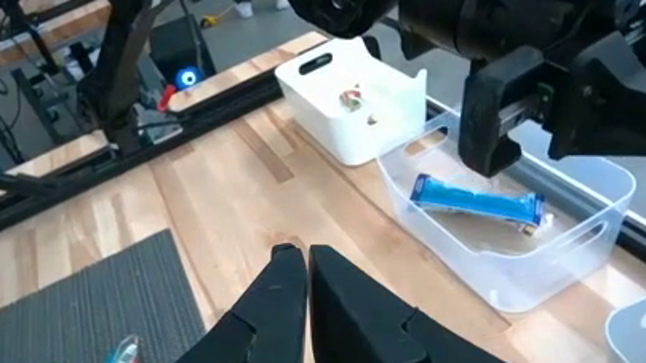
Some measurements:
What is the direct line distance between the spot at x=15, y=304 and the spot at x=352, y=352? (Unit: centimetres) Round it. 66 centimetres
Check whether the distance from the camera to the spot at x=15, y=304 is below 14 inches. nope
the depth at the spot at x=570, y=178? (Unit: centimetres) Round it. 53 centimetres
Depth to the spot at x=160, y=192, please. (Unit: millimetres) 715 millimetres
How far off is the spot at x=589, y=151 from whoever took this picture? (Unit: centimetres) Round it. 27 centimetres
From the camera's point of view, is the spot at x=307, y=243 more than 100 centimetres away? nope
